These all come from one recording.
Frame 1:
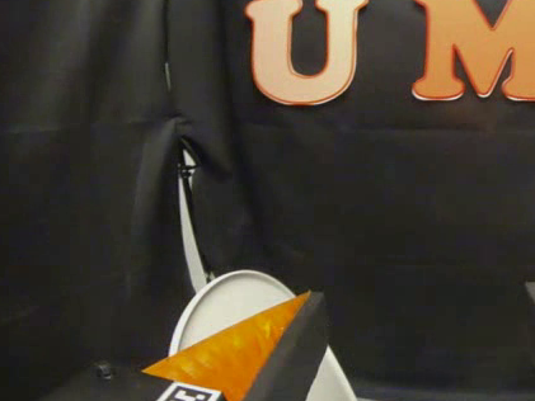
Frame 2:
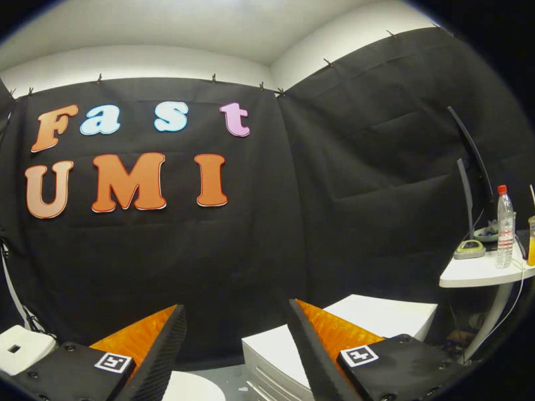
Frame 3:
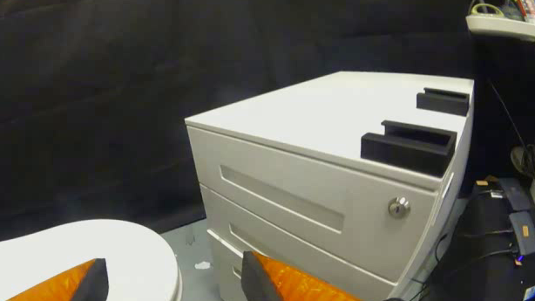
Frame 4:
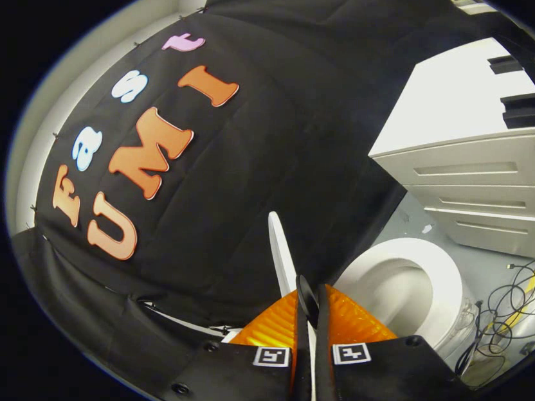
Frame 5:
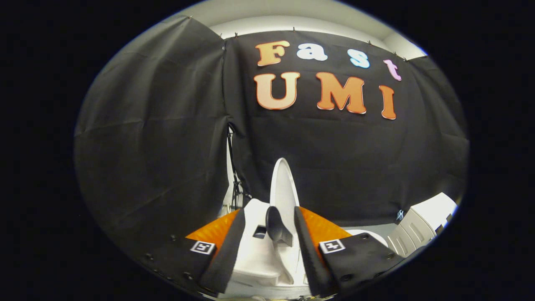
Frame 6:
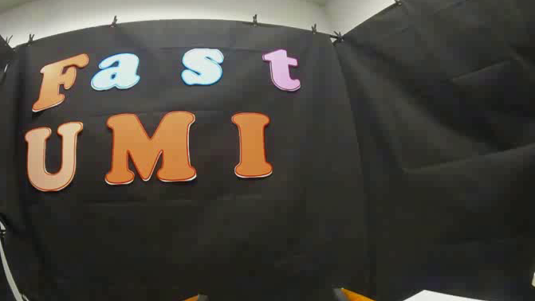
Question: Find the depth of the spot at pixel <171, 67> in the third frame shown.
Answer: It's 950 mm away.

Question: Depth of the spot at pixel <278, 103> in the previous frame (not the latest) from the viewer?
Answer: The depth is 951 mm.

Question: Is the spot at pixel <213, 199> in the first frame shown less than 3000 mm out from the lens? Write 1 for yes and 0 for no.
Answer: 1

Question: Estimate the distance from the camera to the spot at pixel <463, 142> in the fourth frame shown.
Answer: Depth: 208 mm.

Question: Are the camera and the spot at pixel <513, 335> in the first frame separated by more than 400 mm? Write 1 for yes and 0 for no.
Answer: 1

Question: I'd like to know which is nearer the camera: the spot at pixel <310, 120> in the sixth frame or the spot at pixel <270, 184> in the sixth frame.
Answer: Going with the spot at pixel <270, 184> in the sixth frame.

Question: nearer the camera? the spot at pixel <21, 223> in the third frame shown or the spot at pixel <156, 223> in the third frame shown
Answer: It looks like the spot at pixel <21, 223> in the third frame shown is nearer.

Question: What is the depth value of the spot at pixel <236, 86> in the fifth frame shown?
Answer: Somewhere near 967 mm.

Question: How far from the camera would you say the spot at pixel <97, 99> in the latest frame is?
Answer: Its depth is about 1016 mm.

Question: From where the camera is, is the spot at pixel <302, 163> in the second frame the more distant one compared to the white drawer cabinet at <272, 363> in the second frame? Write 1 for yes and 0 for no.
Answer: 1

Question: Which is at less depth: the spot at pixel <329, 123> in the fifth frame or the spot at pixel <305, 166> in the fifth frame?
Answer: The spot at pixel <329, 123> in the fifth frame is in front.

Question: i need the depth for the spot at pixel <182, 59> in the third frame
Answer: Roughly 969 mm from the viewpoint.

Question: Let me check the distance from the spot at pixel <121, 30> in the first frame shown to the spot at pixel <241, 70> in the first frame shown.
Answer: About 379 mm apart.

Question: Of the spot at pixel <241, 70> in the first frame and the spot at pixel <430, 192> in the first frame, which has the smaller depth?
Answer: Closer: the spot at pixel <430, 192> in the first frame

